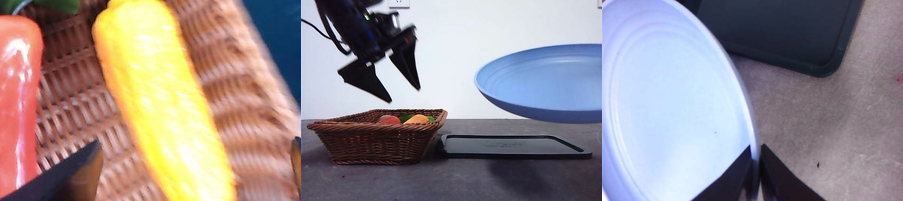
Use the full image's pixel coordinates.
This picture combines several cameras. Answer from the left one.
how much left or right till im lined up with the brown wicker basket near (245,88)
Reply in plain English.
Roughly 1.0 in to the right for the brown wicker basket near (245,88).
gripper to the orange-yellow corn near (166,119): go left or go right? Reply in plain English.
The orange-yellow corn near (166,119)? left.
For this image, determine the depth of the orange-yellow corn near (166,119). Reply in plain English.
Somewhere near 7.1 in.
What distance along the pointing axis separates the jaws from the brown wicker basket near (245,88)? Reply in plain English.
Roughly 3.0 in.
